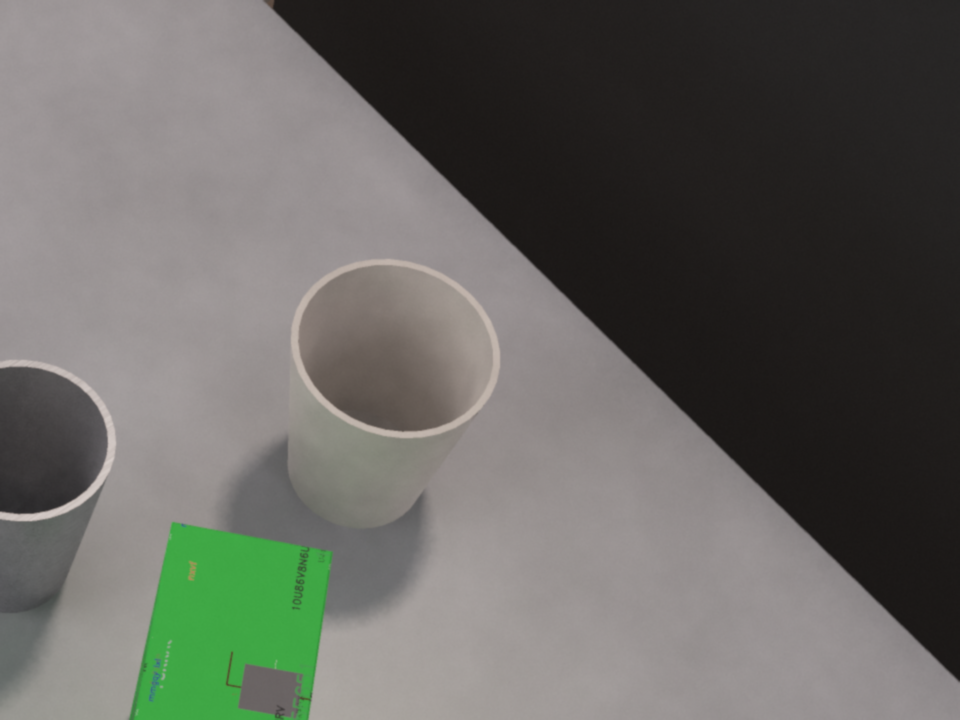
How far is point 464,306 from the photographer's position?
3.369 feet

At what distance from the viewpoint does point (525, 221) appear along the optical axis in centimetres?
141.1

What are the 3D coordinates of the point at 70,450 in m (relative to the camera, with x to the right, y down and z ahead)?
(-0.169, 0.037, 0.991)

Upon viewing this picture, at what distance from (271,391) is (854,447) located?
358 millimetres

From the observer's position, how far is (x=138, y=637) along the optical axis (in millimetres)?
1018

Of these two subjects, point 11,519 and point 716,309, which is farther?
point 716,309

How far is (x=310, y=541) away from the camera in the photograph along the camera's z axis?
1061 millimetres

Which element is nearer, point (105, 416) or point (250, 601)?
point (250, 601)

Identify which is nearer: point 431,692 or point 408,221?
point 431,692

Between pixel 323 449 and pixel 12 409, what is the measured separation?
13.0 cm

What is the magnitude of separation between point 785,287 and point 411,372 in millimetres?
278

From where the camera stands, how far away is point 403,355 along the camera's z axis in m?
1.066

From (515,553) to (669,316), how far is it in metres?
0.312

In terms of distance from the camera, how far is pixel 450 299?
103.0 cm

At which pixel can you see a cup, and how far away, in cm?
(385, 377), 107.9 cm

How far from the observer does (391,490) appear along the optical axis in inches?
40.62

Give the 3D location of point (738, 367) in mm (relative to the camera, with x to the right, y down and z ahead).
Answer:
(144, 4, 1333)

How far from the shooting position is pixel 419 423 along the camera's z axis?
1084mm
